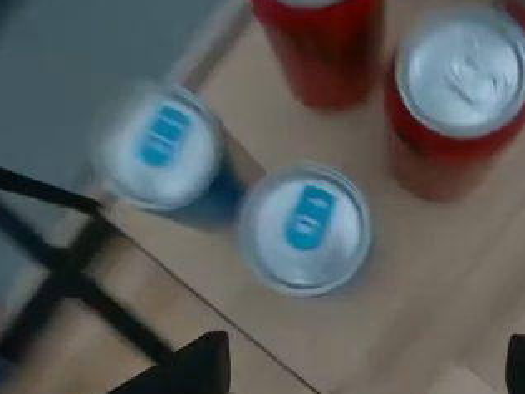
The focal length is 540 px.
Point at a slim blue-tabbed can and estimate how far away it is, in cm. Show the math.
Pixel: (161, 160)
Endpoints: (153, 211), (194, 95)
Apparent span = sqrt((194 - 153)^2 + (211 - 95)^2) = 123 px
Physical span: about 4.9 cm
Distance = focal length * physical span / apparent span = 540 * 4.9 / 123 = 21.5 cm
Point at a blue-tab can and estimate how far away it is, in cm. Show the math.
Pixel: (306, 216)
Endpoints: (242, 252), (367, 210)
Apparent span = sqrt((367 - 242)^2 + (252 - 210)^2) = 132 px
Physical span: about 5.0 cm
Distance = focal length * physical span / apparent span = 540 * 5.0 / 132 = 20.5 cm
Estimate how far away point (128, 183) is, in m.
0.213
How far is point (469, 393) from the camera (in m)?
0.370
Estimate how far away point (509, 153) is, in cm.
37.5
